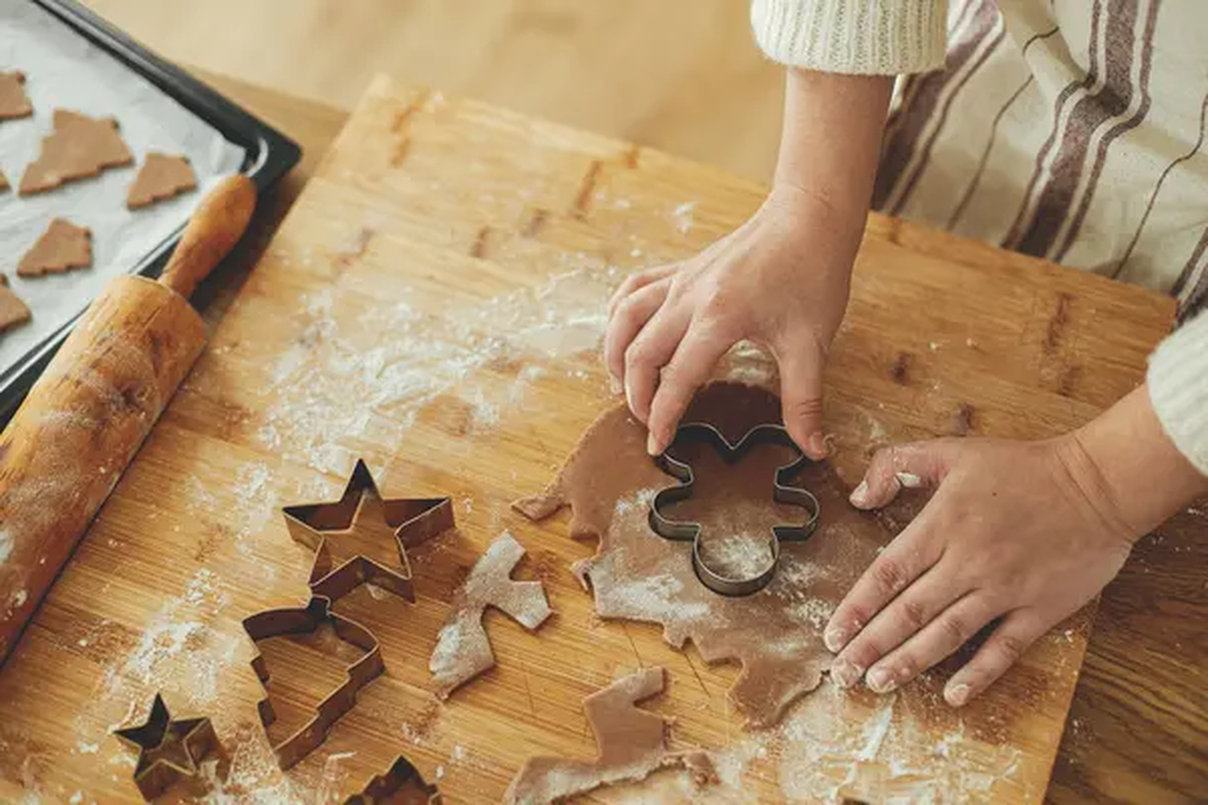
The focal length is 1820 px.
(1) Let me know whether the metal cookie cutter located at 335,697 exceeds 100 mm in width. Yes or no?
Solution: no
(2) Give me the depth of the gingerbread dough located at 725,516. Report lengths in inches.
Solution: approx. 35.0 in
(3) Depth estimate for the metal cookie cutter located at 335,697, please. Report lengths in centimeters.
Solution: approx. 82.7 cm
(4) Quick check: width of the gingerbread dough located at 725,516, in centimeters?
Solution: approx. 16.0 cm
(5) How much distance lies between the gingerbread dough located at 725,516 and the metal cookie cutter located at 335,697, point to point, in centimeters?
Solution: approx. 20.8 cm
